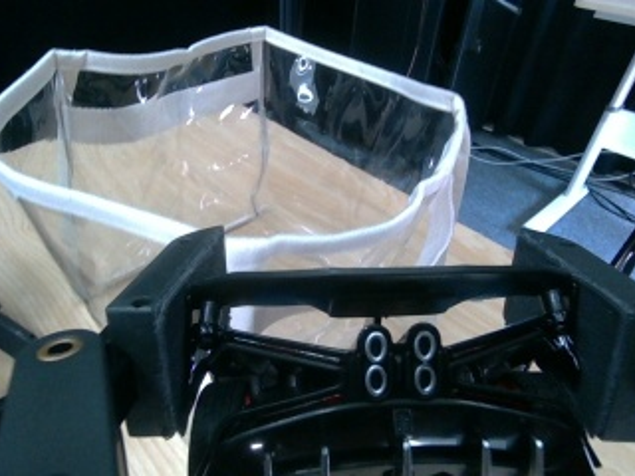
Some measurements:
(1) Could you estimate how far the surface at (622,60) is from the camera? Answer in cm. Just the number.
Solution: 157.4
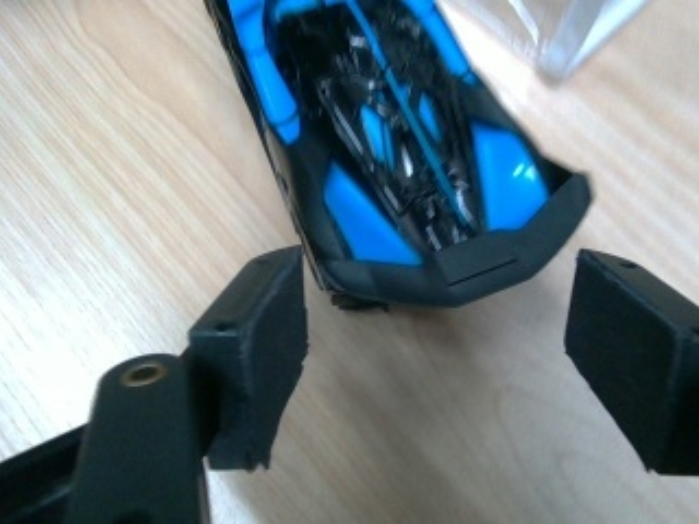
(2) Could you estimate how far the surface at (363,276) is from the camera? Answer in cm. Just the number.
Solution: 10.7
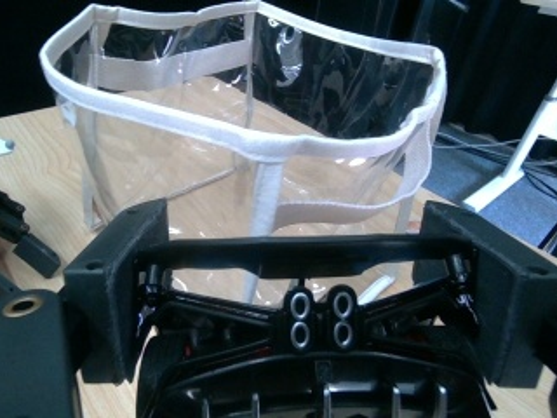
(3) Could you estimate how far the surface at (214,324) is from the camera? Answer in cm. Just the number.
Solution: 7.7
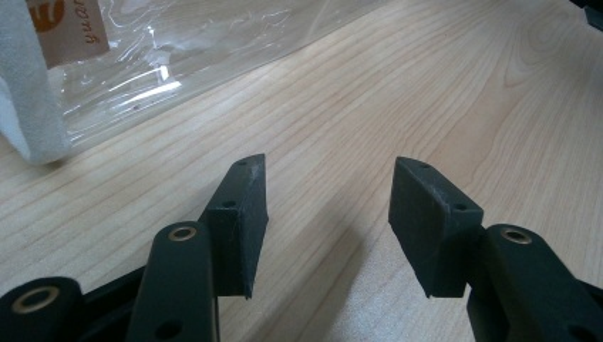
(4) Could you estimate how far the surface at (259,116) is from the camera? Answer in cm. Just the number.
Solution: 13.3
